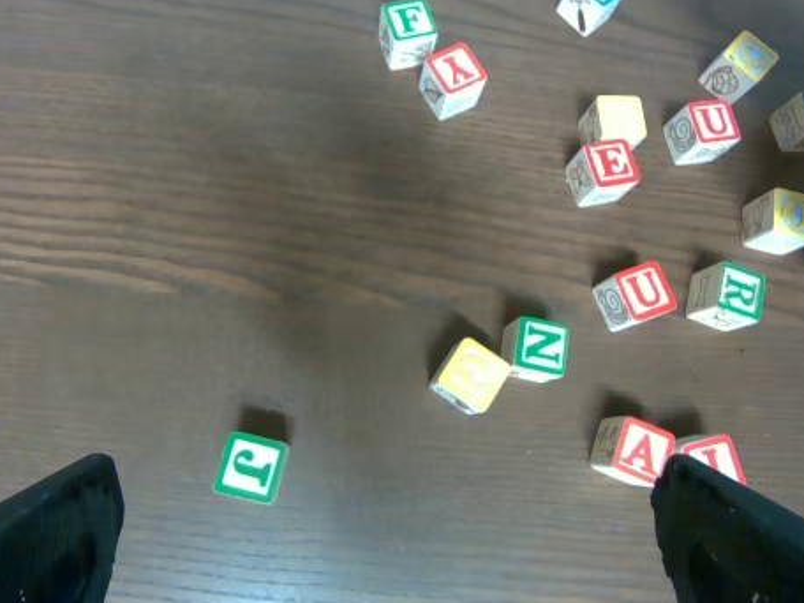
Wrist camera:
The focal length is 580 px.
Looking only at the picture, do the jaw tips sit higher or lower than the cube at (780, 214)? lower
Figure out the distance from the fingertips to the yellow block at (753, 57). 0.425 m
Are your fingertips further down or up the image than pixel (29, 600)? up
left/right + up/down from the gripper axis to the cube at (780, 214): right 0.246 m, down 0.042 m
